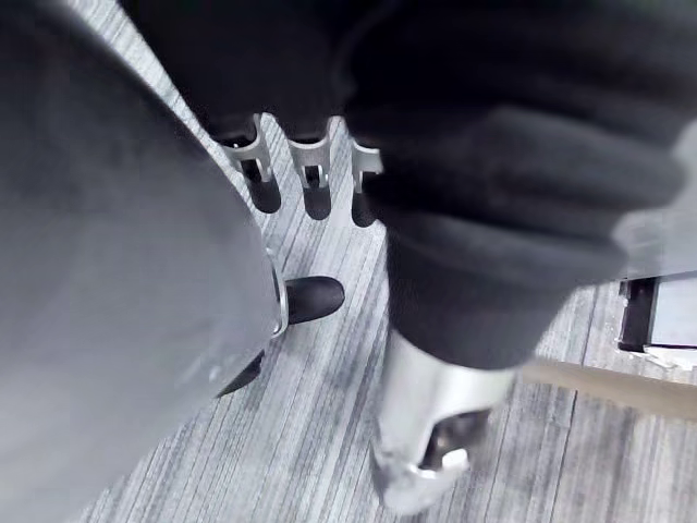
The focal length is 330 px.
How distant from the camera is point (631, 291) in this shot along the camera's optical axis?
24.38 inches

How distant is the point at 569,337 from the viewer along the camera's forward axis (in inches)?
23.19

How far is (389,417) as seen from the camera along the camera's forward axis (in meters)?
0.086

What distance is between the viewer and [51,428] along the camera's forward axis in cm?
7.3

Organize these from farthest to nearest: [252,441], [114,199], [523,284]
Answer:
[252,441], [114,199], [523,284]

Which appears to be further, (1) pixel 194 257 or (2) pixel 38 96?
(1) pixel 194 257

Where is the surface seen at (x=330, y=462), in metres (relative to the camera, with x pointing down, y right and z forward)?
(0.292, -0.040, 0.508)

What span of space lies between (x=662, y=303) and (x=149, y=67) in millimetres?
956

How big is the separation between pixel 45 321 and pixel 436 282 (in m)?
0.081

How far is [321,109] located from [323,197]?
11.7 centimetres

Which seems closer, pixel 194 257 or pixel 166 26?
pixel 166 26

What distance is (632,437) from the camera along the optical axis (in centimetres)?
58.0

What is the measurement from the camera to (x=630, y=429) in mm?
581

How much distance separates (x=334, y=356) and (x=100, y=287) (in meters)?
0.473

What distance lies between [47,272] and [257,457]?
1.689 ft

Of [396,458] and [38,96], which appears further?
[396,458]

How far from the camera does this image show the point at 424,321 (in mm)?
66

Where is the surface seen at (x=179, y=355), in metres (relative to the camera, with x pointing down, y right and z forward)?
(0.026, -0.055, 0.102)

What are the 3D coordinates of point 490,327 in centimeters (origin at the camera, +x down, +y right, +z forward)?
(1.1, 2.6, 6.3)

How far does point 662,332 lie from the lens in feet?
1.816

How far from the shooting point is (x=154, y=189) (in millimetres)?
88

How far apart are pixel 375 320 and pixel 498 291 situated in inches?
19.59

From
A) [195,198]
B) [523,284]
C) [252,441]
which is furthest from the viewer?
[252,441]
